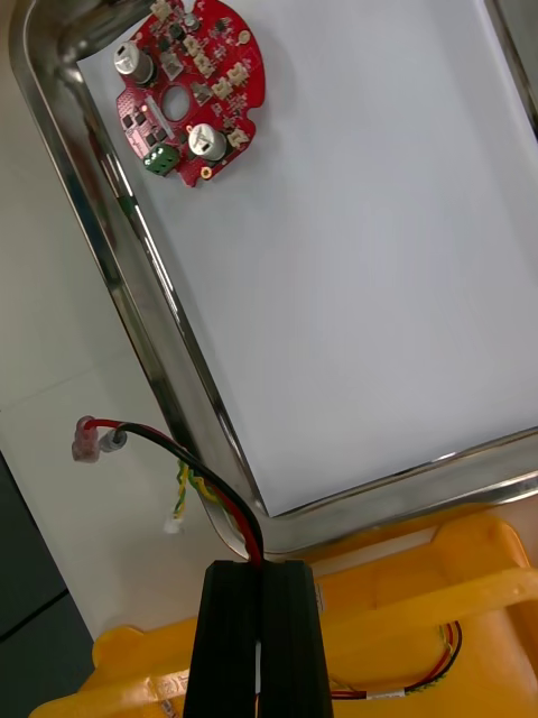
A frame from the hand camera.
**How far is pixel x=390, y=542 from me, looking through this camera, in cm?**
about 27.2 cm

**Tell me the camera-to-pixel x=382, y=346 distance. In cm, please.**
about 25.1 cm

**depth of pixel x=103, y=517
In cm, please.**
about 30.4 cm

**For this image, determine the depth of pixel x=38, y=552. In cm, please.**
about 31.7 cm

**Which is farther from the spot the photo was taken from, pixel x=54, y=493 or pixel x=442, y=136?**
pixel x=54, y=493

